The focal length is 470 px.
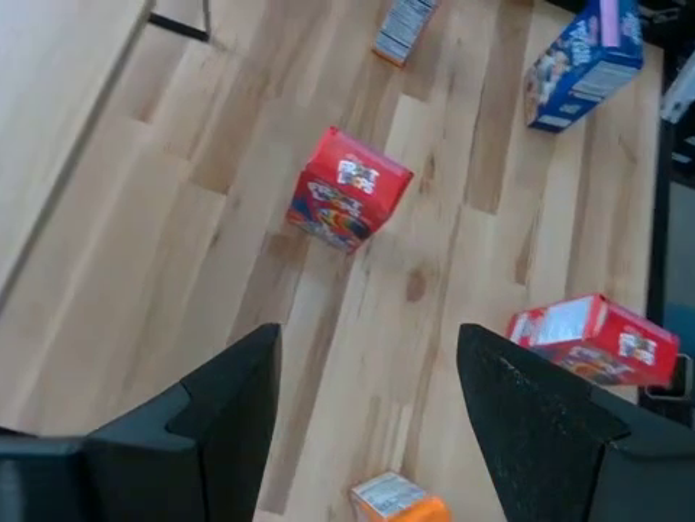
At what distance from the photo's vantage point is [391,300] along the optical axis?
17.64 inches

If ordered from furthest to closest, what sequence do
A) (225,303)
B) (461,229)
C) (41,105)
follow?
1. (461,229)
2. (225,303)
3. (41,105)

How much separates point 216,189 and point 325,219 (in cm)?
11.6

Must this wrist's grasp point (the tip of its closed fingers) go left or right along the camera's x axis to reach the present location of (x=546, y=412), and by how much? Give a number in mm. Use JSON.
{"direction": "right", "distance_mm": 23}

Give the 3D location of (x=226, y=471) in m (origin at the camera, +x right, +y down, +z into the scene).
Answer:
(-0.018, 0.031, 0.067)

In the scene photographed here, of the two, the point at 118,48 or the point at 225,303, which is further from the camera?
the point at 225,303

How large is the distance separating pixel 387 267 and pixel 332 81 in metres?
0.205

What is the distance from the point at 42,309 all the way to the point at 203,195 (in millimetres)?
166

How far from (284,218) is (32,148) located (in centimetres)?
21.9

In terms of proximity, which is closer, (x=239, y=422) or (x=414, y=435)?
(x=239, y=422)

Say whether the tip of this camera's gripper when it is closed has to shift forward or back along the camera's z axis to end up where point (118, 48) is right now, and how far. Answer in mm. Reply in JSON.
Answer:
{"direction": "forward", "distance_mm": 184}

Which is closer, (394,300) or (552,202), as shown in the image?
(394,300)

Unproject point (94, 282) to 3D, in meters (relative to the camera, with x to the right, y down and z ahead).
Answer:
(-0.216, 0.018, 0.393)

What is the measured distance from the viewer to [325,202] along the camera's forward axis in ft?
1.203

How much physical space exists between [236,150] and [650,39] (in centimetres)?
55.2

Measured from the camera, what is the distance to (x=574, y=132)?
1.800 ft

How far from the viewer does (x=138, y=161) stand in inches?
16.82

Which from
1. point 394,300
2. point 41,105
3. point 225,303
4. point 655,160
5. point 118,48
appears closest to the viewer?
point 41,105

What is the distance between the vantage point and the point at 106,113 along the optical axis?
0.432 meters

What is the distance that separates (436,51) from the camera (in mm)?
534

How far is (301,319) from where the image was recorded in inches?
16.73

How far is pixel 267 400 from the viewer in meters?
0.089

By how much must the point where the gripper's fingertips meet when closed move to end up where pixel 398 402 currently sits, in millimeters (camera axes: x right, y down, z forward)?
(40, 108, 316)

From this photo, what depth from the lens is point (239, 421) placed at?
0.072 meters

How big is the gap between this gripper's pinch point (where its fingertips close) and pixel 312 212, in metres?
0.294

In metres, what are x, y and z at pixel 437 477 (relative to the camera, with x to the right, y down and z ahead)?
(0.080, 0.193, 0.417)

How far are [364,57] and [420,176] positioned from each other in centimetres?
14.7
